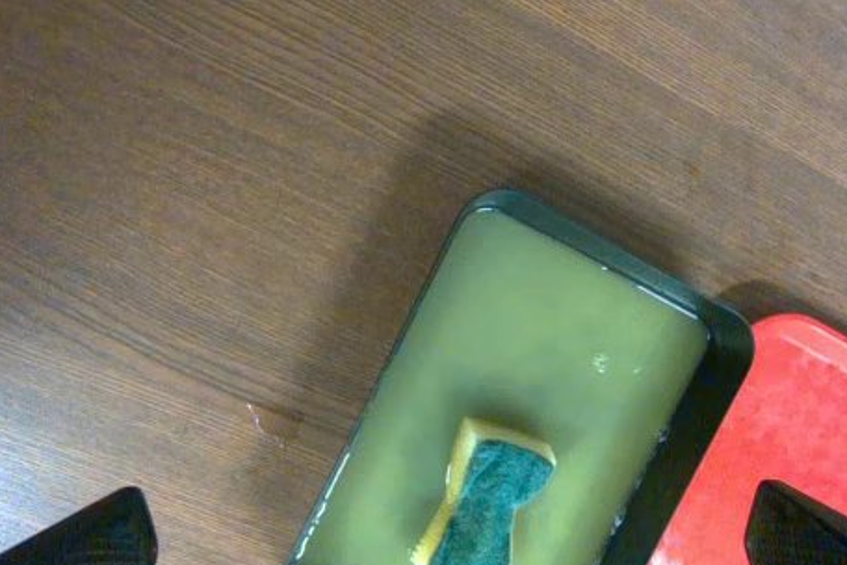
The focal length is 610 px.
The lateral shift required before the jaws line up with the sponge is 2.5 cm right.
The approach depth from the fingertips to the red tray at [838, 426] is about 25.0 cm.
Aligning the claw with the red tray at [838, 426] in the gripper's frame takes 25.4 cm right and 17.5 cm down.
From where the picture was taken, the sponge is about 33.5 cm away.
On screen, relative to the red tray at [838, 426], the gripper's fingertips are lower.
